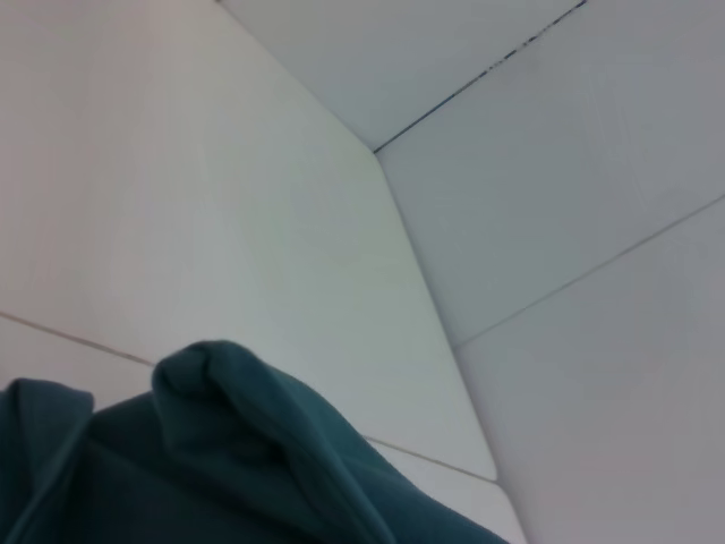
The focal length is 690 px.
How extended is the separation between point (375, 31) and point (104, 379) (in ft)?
2.35

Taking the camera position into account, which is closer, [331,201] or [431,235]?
[331,201]

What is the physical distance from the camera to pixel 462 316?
0.97 m

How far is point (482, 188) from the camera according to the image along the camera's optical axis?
1.01m

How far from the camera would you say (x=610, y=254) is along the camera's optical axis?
0.88 m

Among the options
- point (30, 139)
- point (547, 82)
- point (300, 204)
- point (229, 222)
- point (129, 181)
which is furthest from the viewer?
point (547, 82)

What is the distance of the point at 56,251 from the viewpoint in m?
0.41

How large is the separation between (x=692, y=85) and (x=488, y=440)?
1.699 ft

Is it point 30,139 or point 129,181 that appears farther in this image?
point 129,181

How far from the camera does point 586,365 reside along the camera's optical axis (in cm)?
85.7

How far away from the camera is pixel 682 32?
2.962ft

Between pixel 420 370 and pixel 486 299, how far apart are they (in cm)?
19.5

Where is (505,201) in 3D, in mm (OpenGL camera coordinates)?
(215, 108, -987)

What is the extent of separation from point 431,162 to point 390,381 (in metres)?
0.47

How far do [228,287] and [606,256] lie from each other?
1.774 ft

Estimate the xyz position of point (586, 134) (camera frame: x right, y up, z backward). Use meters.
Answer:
(0.314, 0.193, -0.944)

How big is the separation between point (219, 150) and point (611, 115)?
1.804ft

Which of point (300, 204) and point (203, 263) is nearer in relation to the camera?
point (203, 263)

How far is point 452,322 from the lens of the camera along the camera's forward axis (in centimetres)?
97.6

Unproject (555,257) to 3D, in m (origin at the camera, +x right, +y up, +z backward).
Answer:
(0.267, 0.025, -0.921)

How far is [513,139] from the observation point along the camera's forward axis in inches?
39.60

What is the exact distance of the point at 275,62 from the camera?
950 mm

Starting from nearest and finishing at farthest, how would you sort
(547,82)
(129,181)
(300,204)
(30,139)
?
1. (30,139)
2. (129,181)
3. (300,204)
4. (547,82)
